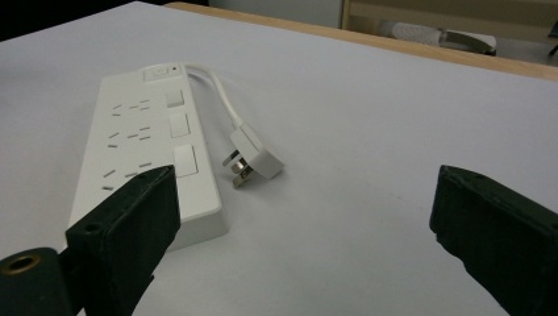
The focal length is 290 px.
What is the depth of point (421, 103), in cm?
28.0
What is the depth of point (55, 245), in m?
0.178
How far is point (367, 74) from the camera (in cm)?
32.7
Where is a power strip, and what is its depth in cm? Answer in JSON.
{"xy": [146, 134], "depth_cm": 21.7}
